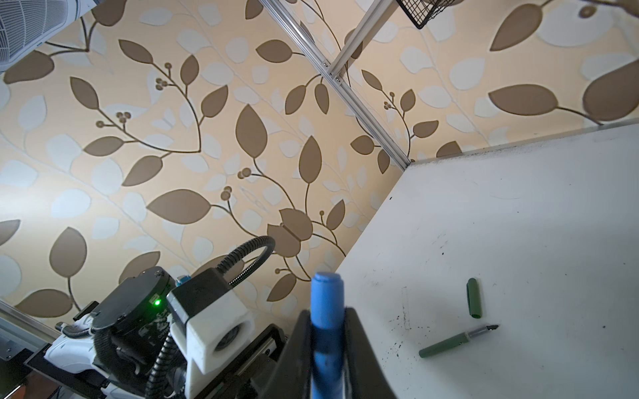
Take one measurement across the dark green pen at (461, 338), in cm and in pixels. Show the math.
Physical size ≈ 12.1 cm
Opposite edges: (419, 355), (497, 324)
Apparent size = √((497 - 419)² + (355 - 324)²) = 84 px
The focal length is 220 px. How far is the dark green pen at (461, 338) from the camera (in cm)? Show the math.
Depth = focal length · physical size / apparent size = 220 · 12.1 / 84 = 31.7 cm
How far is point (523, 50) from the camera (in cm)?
40.1
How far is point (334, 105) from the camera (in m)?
0.811
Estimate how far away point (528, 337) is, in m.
0.278
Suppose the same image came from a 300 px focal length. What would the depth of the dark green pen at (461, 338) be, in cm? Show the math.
Depth = focal length · physical size / apparent size = 300 · 12.1 / 84 = 43.2 cm
